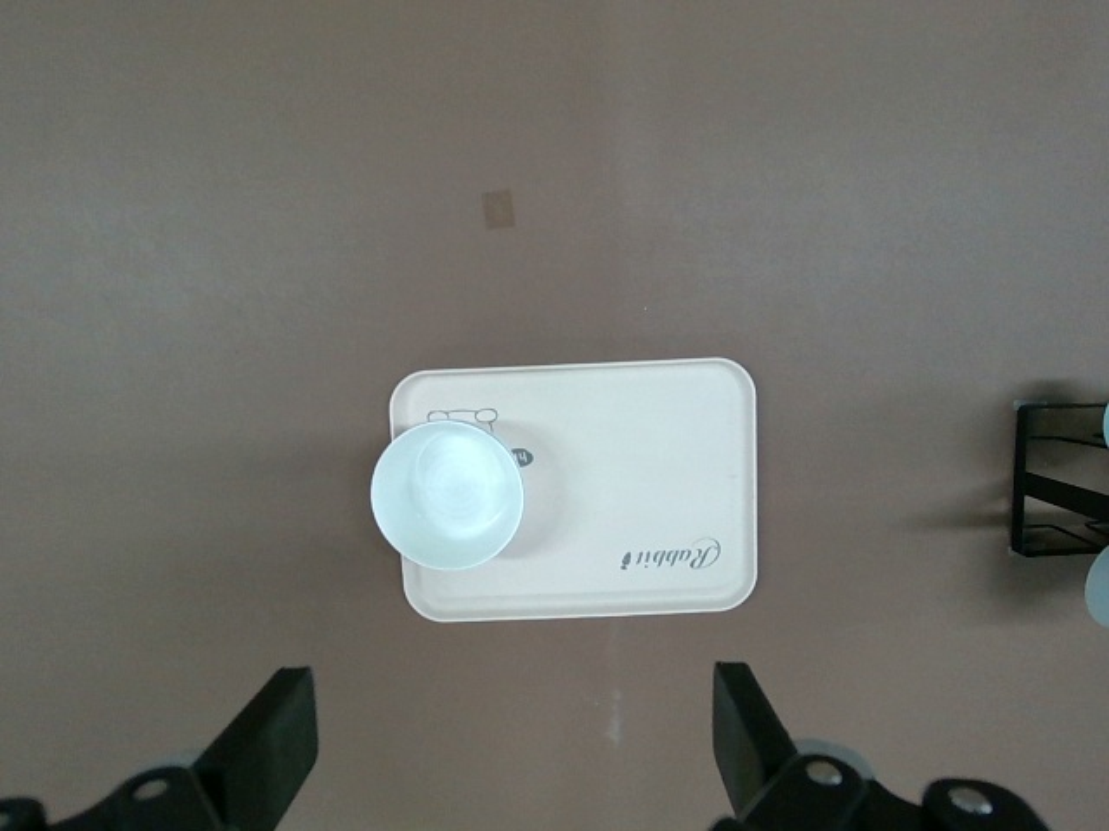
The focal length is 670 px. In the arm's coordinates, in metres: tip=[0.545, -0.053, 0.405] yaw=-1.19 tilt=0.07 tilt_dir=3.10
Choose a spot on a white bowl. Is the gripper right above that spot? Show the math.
White bowl: pixel (447, 483)
Going straight down, the gripper lands at: (561, 423)
Gap right in the picture: about -0.095 m
Gap up in the picture: about -0.047 m
Picture right, in the arm's axes = (cos(yaw), sin(yaw)) = (cos(-1.19), sin(-1.19)) = (0.372, -0.928)
Picture up, in the arm's axes = (-sin(yaw), cos(yaw)) = (0.928, 0.372)
Move = gap right * picture right + gap up * picture up = -0.095 * (0.372, -0.928) + (-0.047) * (0.928, 0.372) = (-0.079, 0.071) m
New position = tip + move = (0.545, -0.053) + (-0.079, 0.071) = (0.466, 0.018) m
Distance to move = sqrt((-0.079)^2 + 0.071^2) = 0.106 m
Lined up (within 0.02 m)? 0.106 >= 0.02, so no
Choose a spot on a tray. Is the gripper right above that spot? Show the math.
Tray: pixel (633, 450)
Going straight down, the gripper lands at: (561, 423)
Gap right in the picture: about 0.060 m
Gap up in the picture: about -0.024 m
Picture right, in the arm's axes = (cos(yaw), sin(yaw)) = (cos(-1.19), sin(-1.19)) = (0.372, -0.928)
Picture up, in the arm's axes = (-sin(yaw), cos(yaw)) = (0.928, 0.372)
Move = gap right * picture right + gap up * picture up = 0.060 * (0.372, -0.928) + (-0.024) * (0.928, 0.372) = (0.000, -0.065) m
New position = tip + move = (0.545, -0.053) + (0.000, -0.065) = (0.545, -0.118) m
Distance to move = sqrt(0.000^2 + (-0.065)^2) = 0.065 m
Lined up (within 0.02 m)? 0.065 >= 0.02, so no
